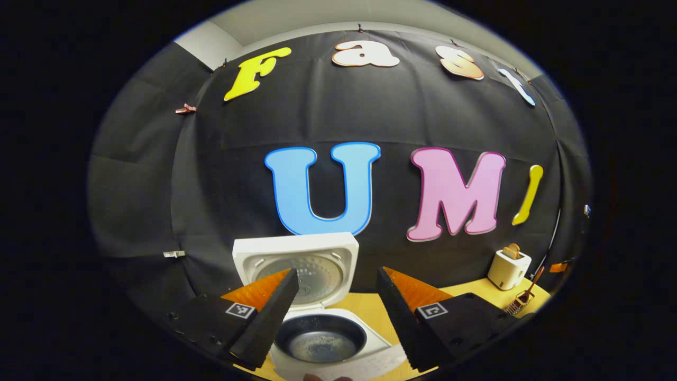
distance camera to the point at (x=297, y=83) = 42.2 centimeters
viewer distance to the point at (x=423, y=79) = 35.9 centimeters
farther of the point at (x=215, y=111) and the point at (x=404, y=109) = the point at (x=215, y=111)
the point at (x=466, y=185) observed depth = 38.4 centimeters
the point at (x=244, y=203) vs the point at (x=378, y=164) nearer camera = the point at (x=378, y=164)
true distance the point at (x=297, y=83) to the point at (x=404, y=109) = 34.7 centimeters
